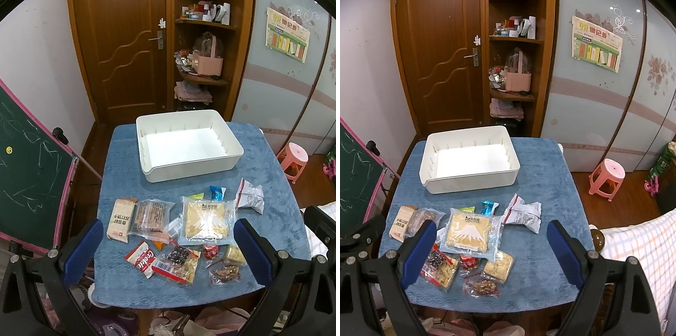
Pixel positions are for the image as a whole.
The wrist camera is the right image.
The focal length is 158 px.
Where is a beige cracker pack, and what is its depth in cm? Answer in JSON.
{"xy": [402, 222], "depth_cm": 43.2}
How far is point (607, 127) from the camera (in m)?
1.032
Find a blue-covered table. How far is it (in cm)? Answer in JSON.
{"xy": [545, 181], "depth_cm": 54.9}
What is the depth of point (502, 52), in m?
1.116
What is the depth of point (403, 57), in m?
1.054
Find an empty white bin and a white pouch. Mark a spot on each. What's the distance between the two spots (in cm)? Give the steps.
Empty white bin: pixel (471, 160), depth: about 61.8 cm
White pouch: pixel (525, 213), depth: about 42.6 cm
Difference across the image: about 24.2 cm
Depth difference = 61.8 - 42.6 = 19.2 cm
Total distance = sqrt(difference across the image^2 + depth difference^2) = sqrt(24.2^2 + 19.2^2) = 30.9 cm
